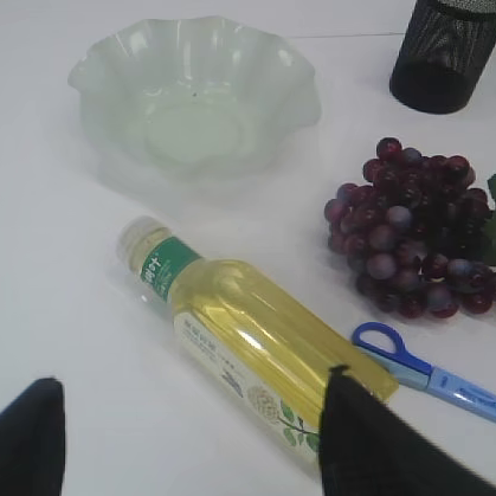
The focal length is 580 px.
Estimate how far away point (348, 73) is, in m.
0.61
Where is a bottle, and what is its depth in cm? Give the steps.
Pixel: (250, 334)
Opposite edges: (206, 368), (280, 288)
Apparent size = √((280 - 206)² + (368 - 288)²) = 109 px
Physical size ≈ 7.0 cm
Distance from the camera = focal length × physical size / apparent size = 580 × 7.0 / 109 = 37.2 cm
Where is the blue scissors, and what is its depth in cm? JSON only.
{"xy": [416, 373], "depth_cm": 38.8}
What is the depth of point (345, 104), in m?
0.58
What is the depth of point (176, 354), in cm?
40.1
